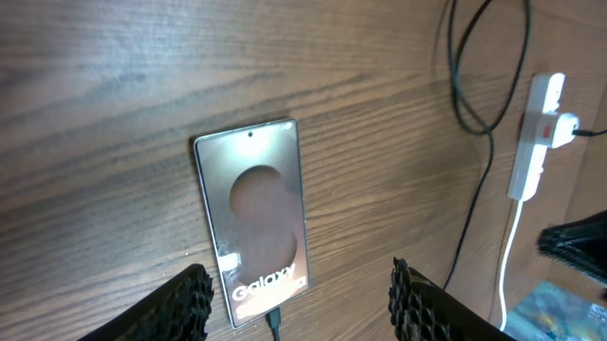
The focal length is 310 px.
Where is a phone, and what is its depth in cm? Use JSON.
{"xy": [248, 156], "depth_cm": 21.5}
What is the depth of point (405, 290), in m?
0.09
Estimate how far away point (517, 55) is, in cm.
42.3
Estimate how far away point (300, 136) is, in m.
0.25
